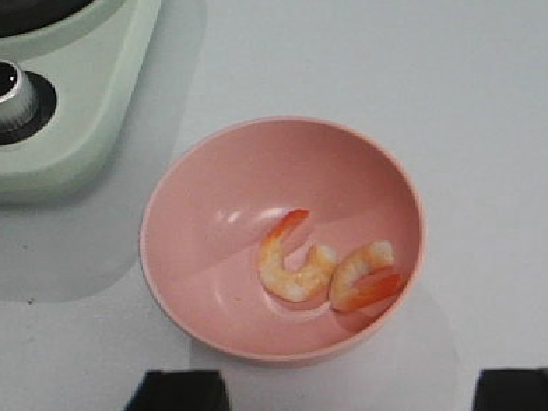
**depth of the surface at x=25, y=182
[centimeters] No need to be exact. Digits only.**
36

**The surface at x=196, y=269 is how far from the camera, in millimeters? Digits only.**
360

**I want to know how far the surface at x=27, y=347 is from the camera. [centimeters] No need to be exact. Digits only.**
37

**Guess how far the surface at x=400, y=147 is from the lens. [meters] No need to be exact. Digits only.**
0.43

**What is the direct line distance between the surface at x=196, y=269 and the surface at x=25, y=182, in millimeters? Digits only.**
95

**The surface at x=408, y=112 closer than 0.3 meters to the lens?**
Nope.

